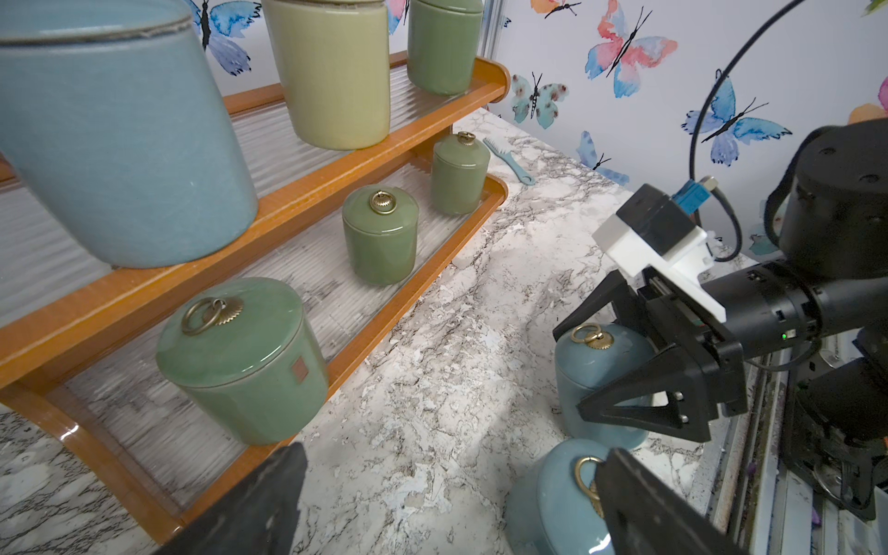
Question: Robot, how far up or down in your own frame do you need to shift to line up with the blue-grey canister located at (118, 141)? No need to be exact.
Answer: Up 0.08 m.

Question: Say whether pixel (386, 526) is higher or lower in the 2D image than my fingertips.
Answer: Lower.

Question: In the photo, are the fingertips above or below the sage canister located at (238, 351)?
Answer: Below.

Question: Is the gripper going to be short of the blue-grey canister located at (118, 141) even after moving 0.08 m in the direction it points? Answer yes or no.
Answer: No.

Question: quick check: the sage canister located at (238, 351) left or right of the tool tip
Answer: Left.

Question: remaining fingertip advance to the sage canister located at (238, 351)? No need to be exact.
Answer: 0.08 m.

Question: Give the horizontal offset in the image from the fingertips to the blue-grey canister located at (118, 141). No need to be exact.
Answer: Left 0.12 m.

